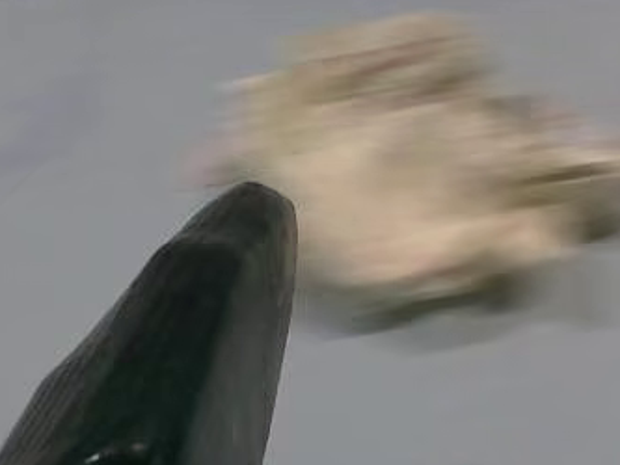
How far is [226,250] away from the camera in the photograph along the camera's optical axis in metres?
0.080

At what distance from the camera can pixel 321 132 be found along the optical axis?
0.250 meters

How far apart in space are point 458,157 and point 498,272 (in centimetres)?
4.6

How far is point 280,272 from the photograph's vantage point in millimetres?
95

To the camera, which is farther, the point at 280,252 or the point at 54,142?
the point at 54,142

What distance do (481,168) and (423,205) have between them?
2.2 centimetres

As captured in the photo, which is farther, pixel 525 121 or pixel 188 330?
pixel 525 121

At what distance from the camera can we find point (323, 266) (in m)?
0.211

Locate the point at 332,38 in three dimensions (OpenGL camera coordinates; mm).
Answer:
(8, 68, -258)

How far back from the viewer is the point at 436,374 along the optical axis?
0.598 ft

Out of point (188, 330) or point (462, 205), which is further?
point (462, 205)

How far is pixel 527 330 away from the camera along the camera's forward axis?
0.613 ft

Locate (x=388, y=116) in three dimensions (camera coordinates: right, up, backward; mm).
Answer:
(26, 39, -246)

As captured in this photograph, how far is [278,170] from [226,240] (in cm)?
16.1

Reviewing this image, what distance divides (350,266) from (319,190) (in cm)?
3.6

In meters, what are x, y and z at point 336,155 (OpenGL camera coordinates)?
(0.009, 0.025, -0.241)

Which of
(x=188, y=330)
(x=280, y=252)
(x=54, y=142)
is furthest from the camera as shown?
(x=54, y=142)

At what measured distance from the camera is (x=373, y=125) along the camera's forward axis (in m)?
0.246

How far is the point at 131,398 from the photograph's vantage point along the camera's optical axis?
64 millimetres

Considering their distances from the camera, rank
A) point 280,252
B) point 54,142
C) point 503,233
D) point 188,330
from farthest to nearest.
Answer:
point 54,142, point 503,233, point 280,252, point 188,330

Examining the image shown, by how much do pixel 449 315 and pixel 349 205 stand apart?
44mm

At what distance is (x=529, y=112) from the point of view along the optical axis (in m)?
0.245
